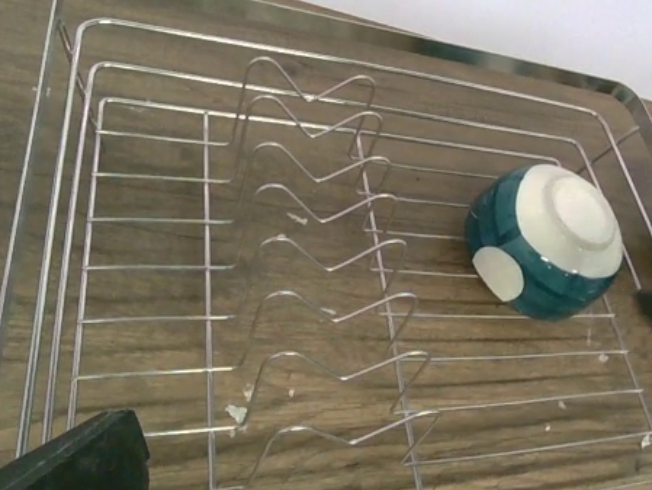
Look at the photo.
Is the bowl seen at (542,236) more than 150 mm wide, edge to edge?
nope
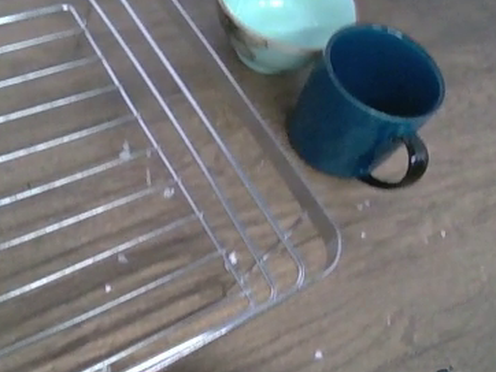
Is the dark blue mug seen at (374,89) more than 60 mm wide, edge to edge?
yep
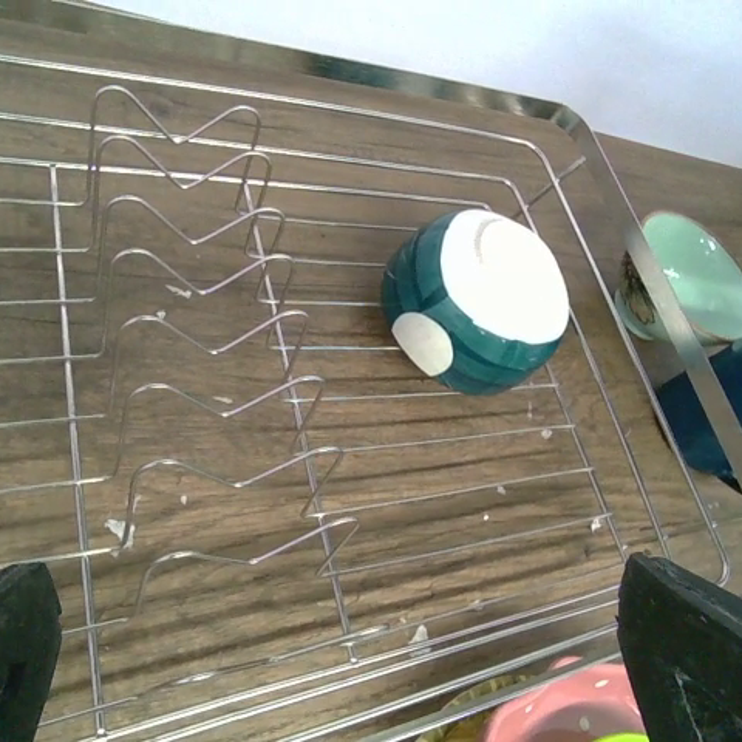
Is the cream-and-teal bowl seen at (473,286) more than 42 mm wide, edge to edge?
yep
